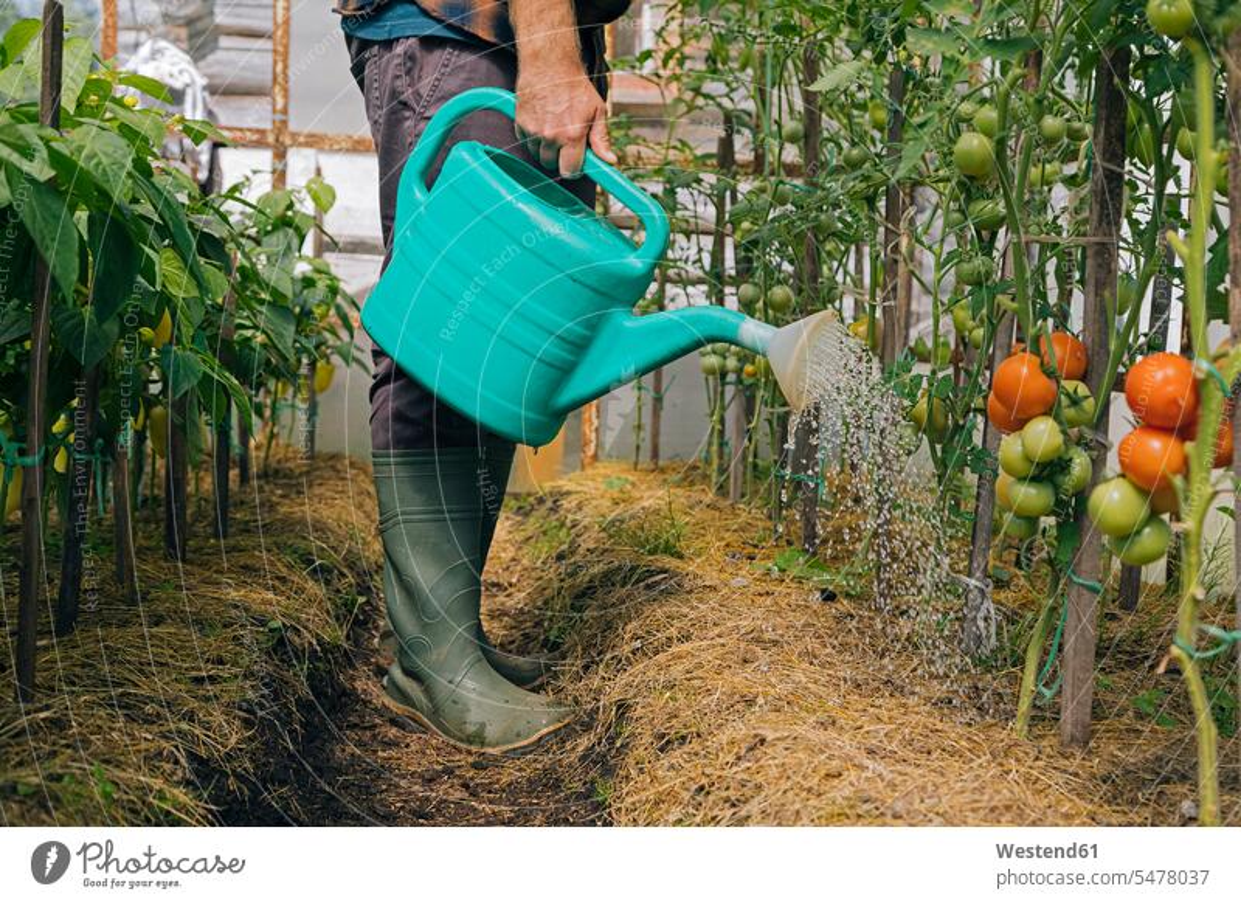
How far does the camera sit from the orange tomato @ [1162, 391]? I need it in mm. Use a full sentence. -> From where the picture was taken, the orange tomato @ [1162, 391] is about 1857 millimeters away.
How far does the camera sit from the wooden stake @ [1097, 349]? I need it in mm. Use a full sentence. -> From where the picture was taken, the wooden stake @ [1097, 349] is about 2046 millimeters away.
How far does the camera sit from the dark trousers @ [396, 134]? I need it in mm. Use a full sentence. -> From where the picture was taken, the dark trousers @ [396, 134] is about 2350 millimeters away.
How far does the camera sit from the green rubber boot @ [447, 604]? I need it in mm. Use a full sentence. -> From where the picture was taken, the green rubber boot @ [447, 604] is about 2412 millimeters away.
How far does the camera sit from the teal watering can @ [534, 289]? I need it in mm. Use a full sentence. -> From where the picture was taken, the teal watering can @ [534, 289] is about 2141 millimeters away.
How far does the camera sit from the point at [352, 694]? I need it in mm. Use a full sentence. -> From where the picture was taken, the point at [352, 694] is about 2608 millimeters away.
